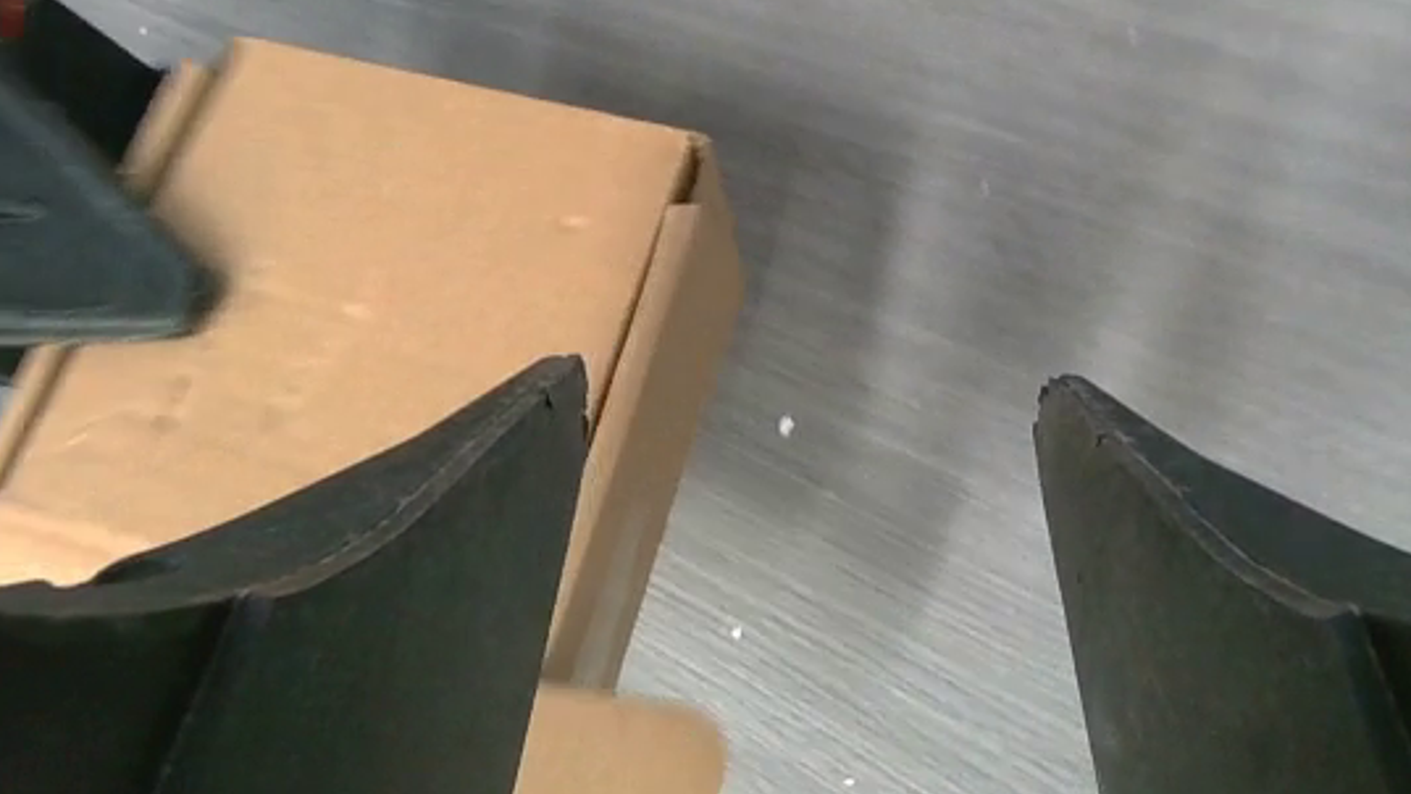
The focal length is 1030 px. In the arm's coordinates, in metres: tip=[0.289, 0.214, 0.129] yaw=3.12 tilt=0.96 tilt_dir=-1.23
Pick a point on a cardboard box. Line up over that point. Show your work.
Cardboard box: pixel (416, 235)
Spot straight below the gripper: (1022, 345)
Offset right in the image ≈ -0.089 m
Offset up in the image ≈ 0.024 m
Image right, in the arm's axes = (cos(yaw), sin(yaw)) = (cos(3.12), sin(3.12)) = (-1.000, 0.022)
Image up, in the arm's axes = (-sin(yaw), cos(yaw)) = (-0.022, -1.000)
Move = offset right × image right + offset up × image up = -0.089 × (-1.000, 0.022) + 0.024 × (-0.022, -1.000) = (0.088, -0.026) m
New position = tip + move = (0.289, 0.214) + (0.088, -0.026) = (0.377, 0.188) m
Distance to move = √(0.088² + (-0.026)²) = 0.092 m
Lined up to begin with (within 0.02 m)? 0.092 ≥ 0.02, so no
